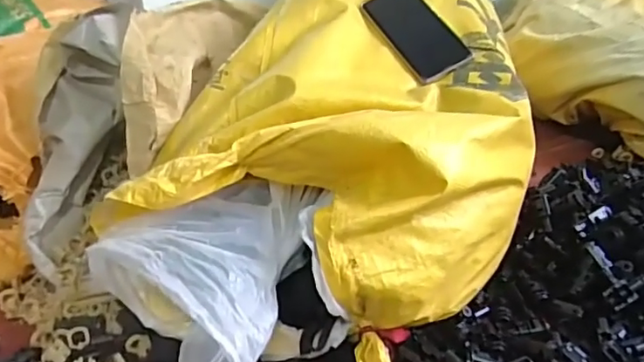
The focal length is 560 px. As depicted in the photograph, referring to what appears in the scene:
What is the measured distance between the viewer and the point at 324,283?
50.4 centimetres

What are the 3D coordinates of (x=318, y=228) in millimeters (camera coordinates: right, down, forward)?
(-3, 43, 507)

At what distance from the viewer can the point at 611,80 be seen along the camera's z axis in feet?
3.020

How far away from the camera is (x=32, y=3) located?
1000 mm

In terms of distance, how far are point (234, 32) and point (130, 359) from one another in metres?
0.516

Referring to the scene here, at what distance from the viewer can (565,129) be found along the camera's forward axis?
1.046 meters

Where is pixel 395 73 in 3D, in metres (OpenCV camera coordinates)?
(0.091, -0.132, 0.681)

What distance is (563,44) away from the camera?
0.978 meters

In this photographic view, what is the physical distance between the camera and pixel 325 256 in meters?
0.504

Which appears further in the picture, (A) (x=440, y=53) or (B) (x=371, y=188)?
(A) (x=440, y=53)

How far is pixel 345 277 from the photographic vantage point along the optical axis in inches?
20.10

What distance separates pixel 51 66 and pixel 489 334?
0.631 m

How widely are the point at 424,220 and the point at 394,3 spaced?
0.345 m

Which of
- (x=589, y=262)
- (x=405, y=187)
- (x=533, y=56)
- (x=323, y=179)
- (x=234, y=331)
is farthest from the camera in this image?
(x=533, y=56)

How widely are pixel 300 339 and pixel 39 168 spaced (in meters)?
0.431

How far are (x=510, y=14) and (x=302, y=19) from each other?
711 millimetres

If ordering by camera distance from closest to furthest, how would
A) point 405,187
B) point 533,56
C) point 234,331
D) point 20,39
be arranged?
point 234,331 → point 405,187 → point 20,39 → point 533,56

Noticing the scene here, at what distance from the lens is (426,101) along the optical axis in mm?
635

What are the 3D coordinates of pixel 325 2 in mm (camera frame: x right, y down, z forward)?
(5, -232, 718)

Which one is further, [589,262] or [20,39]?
[20,39]

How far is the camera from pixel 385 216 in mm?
501

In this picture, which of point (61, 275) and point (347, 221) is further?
point (61, 275)

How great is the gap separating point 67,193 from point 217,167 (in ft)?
0.983
